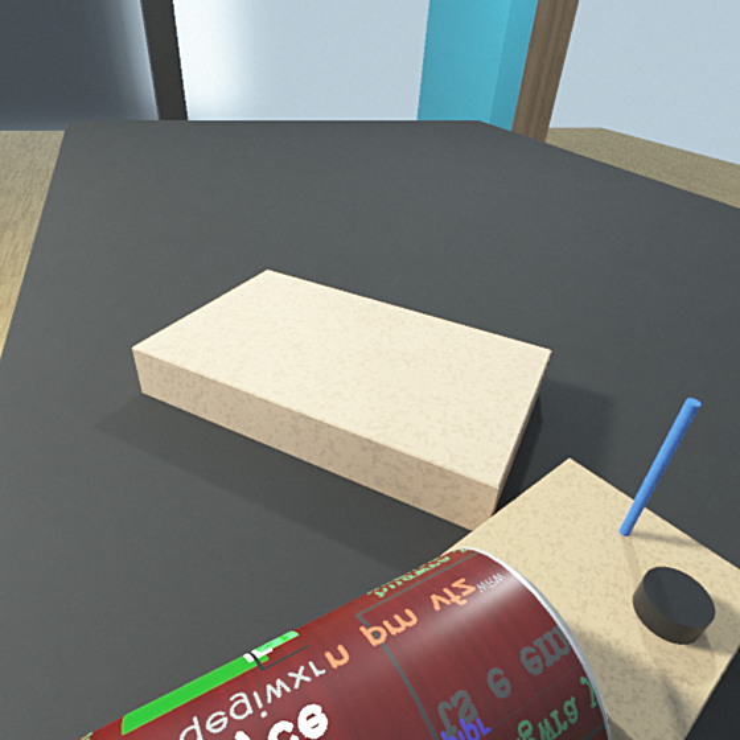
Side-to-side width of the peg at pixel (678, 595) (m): 0.021
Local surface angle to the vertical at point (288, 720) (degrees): 85
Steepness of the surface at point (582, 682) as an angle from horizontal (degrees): 34
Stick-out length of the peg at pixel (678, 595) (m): 0.010
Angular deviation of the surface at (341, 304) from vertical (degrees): 90
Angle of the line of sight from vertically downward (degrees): 56
